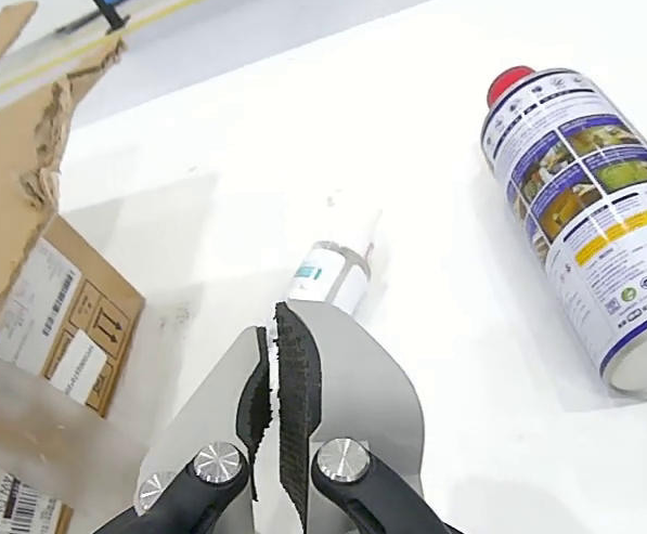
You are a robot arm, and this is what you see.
> Is pixel (491, 234) nearer to the camera than pixel (599, 362), or the other way round?
pixel (599, 362)
> Depth estimate for the small white tube at (341, 269), please. Use centimeters. Leave out the unit.
29.5
> Judging from the image, how far is the small white tube at (341, 269) from pixel (458, 478), in centimeters? Leave out the unit.
12.6
